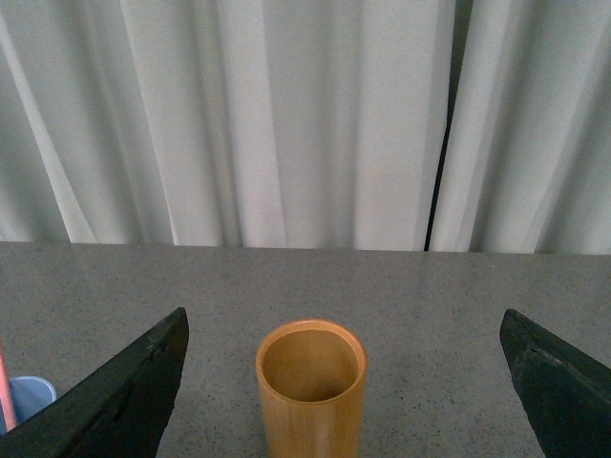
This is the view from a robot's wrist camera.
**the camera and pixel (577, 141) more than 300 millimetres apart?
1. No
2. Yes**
2. Yes

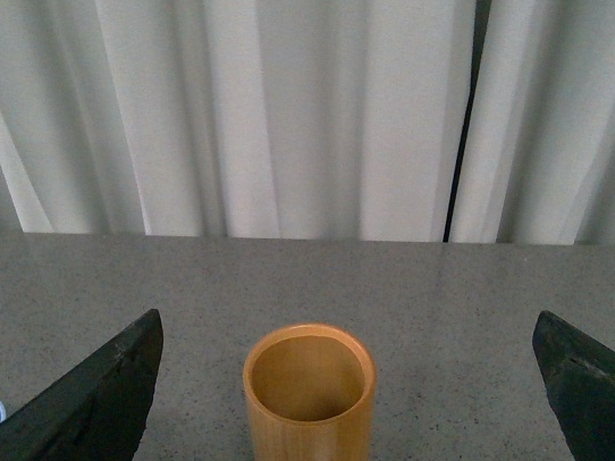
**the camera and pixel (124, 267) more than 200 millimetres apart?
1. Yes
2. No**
1. Yes

